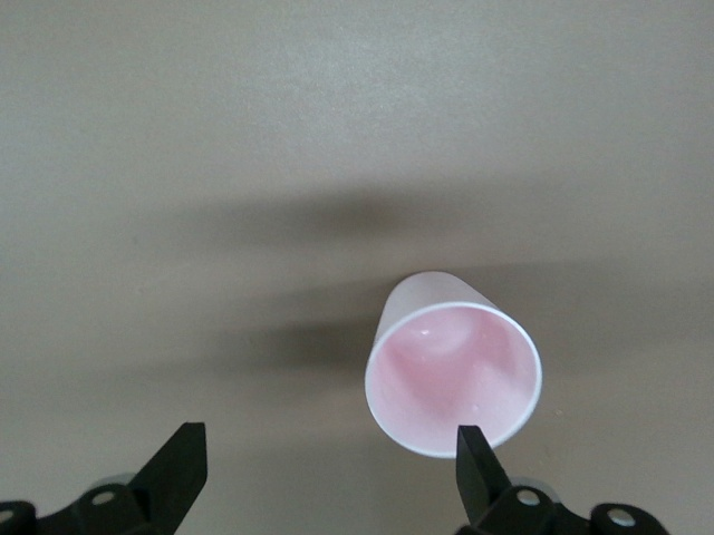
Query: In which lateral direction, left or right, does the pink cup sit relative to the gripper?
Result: right
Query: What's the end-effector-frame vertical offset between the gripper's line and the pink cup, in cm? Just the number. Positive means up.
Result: 0.1
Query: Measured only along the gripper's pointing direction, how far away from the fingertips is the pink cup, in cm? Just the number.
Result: 9.1
